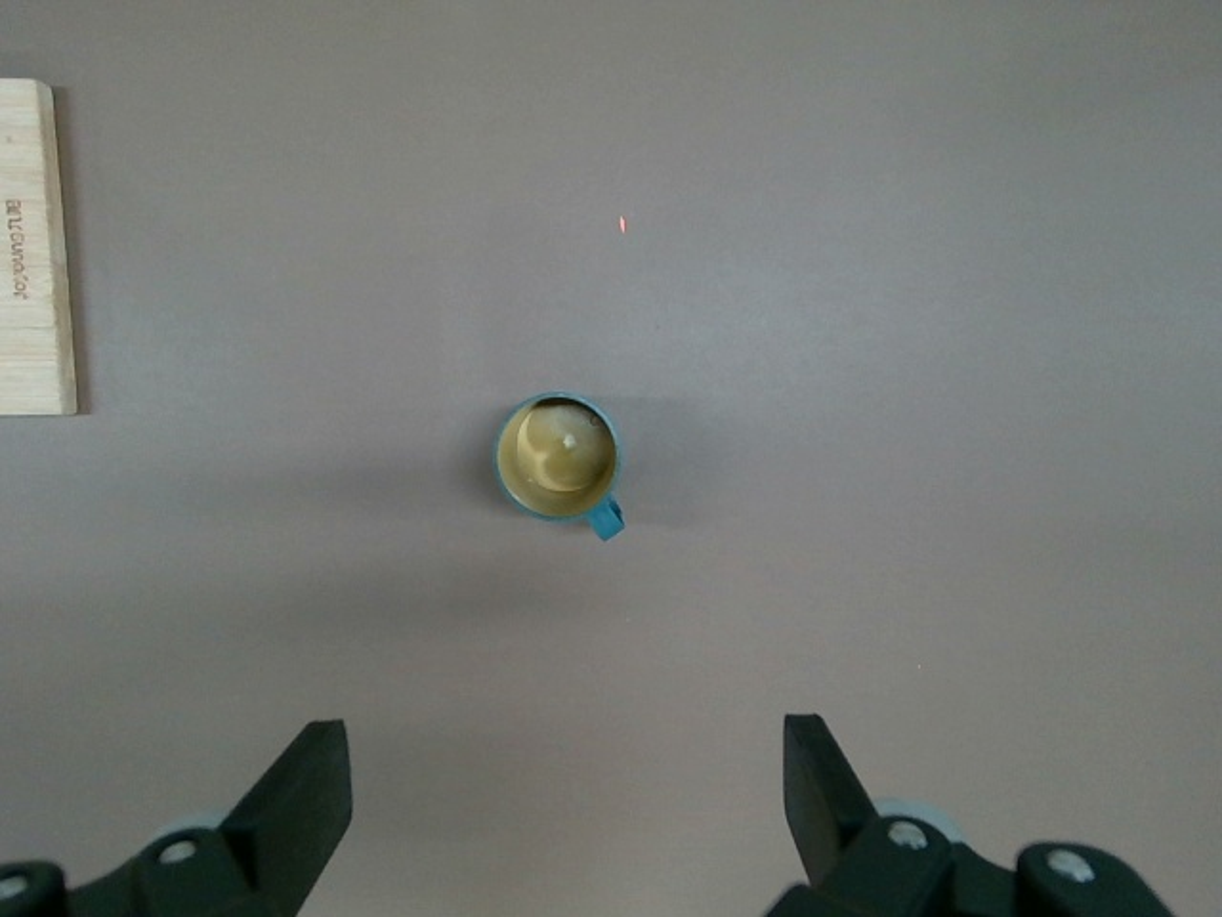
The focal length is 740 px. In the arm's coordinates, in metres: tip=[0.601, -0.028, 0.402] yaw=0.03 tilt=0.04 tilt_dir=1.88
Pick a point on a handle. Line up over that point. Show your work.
Handle: pixel (604, 516)
Spot straight below the gripper: (601, 503)
Error right in the image ≈ 0.002 m
Error up in the image ≈ -0.009 m
Image right, in the arm's axes = (cos(yaw), sin(yaw)) = (cos(0.03), sin(0.03)) = (1.000, 0.030)
Image up, in the arm's axes = (-sin(yaw), cos(yaw)) = (-0.030, 1.000)
Move = error right * image right + error up * image up = 0.002 * (1.000, 0.030) + (-0.009) * (-0.030, 1.000) = (0.002, -0.009) m
New position = tip + move = (0.601, -0.028) + (0.002, -0.009) = (0.603, -0.037) m
Length of the move = sqrt(0.002^2 + (-0.009)^2) = 0.009 m
Lined up before the move (within 0.02 m)? 0.009 < 0.02, so yes
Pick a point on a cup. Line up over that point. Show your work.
Cup: pixel (558, 444)
Spot straight below the gripper: (601, 503)
Error right in the image ≈ -0.034 m
Error up in the image ≈ 0.041 m
Image right, in the arm's axes = (cos(yaw), sin(yaw)) = (cos(0.03), sin(0.03)) = (1.000, 0.030)
Image up, in the arm's axes = (-sin(yaw), cos(yaw)) = (-0.030, 1.000)
Move = error right * image right + error up * image up = -0.034 * (1.000, 0.030) + 0.041 * (-0.030, 1.000) = (-0.035, 0.040) m
New position = tip + move = (0.601, -0.028) + (-0.035, 0.040) = (0.566, 0.012) m
Length of the move = sqrt((-0.035)^2 + 0.040^2) = 0.053 m
Lined up before the move (within 0.02 m)? 0.053 >= 0.02, so no
